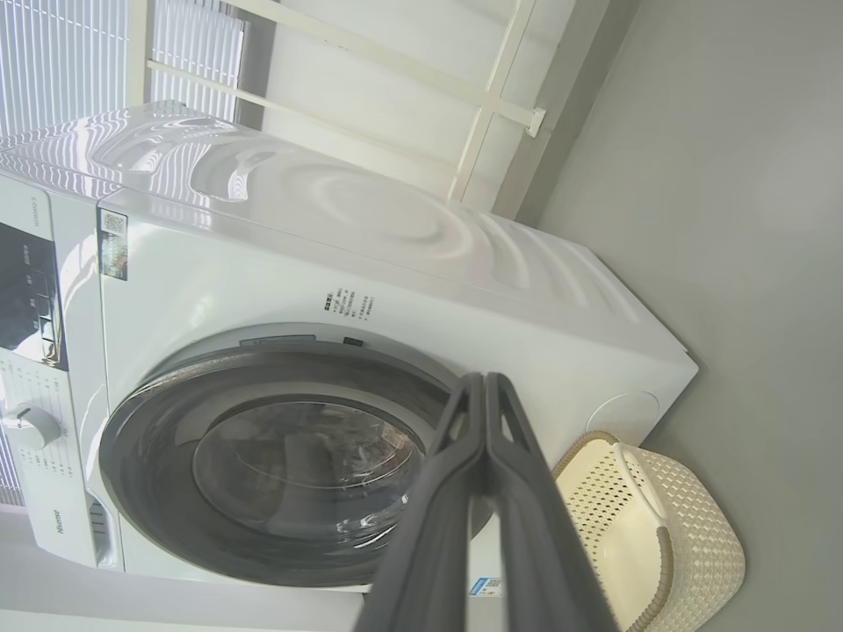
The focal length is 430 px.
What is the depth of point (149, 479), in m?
0.51
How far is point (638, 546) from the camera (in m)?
0.65
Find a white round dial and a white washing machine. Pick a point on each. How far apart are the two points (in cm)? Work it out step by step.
White round dial: at (30, 427), depth ≈ 47.7 cm
White washing machine: at (245, 299), depth ≈ 43.7 cm
Difference across the image ≈ 30.6 cm
Depth difference = 47.7 − 43.7 = 4.0 cm
Total distance = √(difference across the image² + depth difference²) = √(30.6² + 4.0²) = 30.9 cm
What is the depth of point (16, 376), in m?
0.46
